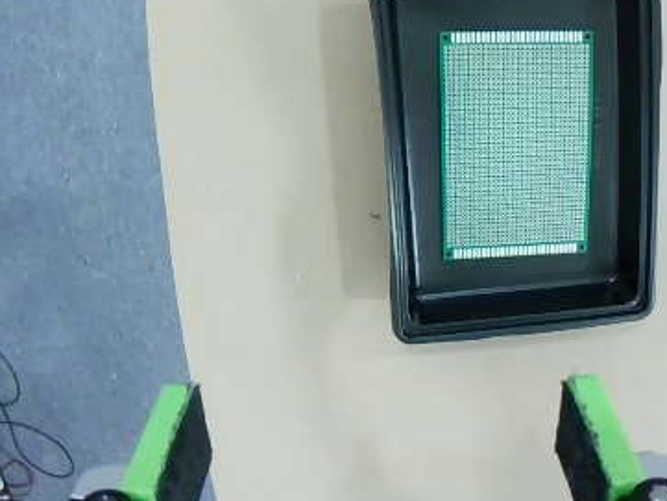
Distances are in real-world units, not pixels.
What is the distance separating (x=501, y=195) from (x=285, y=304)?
13.2cm

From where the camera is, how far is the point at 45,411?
149.3cm

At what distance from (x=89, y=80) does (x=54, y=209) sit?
285 millimetres

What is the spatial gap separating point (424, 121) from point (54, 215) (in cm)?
116.9

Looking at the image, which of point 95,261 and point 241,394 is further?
point 95,261

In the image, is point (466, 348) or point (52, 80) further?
point (52, 80)

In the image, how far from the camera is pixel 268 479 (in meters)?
0.413

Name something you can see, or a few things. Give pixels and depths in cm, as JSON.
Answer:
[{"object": "perforated BCB", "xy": [514, 145], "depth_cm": 32.8}]

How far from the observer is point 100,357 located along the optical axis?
1.424 meters

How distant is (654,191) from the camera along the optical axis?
30.3 cm

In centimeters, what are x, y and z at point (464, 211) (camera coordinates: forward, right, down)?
(34.2, 6.8, -2.0)

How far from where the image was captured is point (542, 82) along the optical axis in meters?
0.316

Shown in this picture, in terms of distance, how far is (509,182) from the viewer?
0.335 metres

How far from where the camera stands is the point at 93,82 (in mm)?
1209

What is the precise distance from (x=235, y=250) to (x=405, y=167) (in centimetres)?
10.6

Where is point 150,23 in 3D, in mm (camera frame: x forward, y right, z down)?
(319, -96, -115)

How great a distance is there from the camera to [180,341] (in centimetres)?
139.1

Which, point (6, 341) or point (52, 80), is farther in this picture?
point (6, 341)
